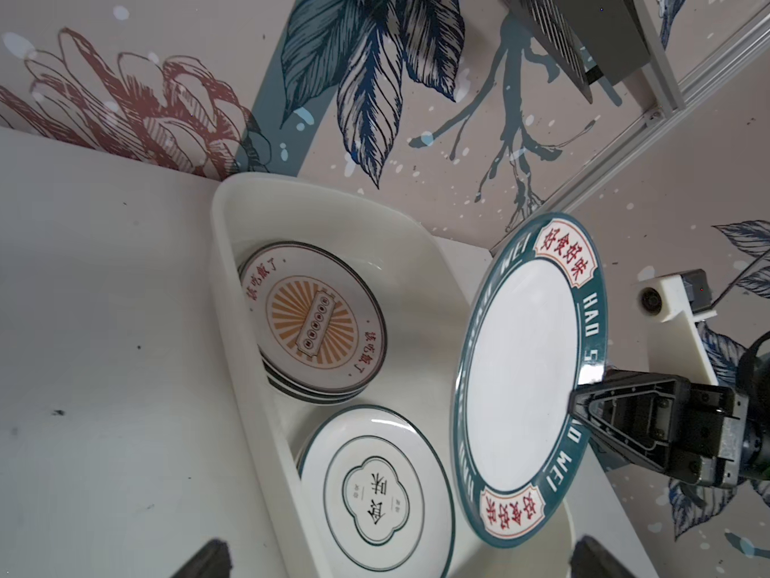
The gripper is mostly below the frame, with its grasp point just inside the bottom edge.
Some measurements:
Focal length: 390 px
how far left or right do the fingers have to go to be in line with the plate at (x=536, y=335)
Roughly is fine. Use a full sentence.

Measured left/right from the fingertips, the plate at (x=536, y=335) sits 9 cm right.

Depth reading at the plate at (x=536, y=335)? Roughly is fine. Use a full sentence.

From where the picture was taken, the plate at (x=536, y=335) is about 24 cm away.

